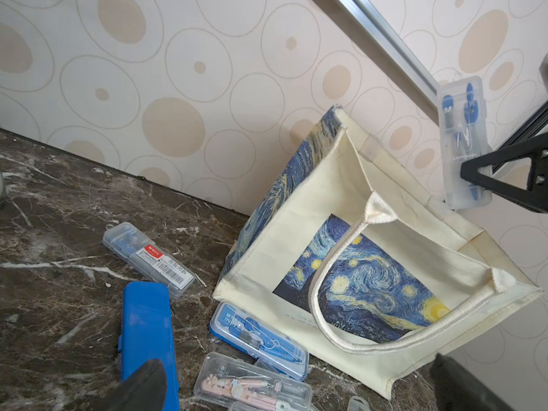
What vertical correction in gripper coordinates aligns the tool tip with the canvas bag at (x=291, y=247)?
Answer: down by 4 in
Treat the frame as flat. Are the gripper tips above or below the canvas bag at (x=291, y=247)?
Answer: below
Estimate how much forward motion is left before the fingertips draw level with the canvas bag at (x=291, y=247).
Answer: 9 in
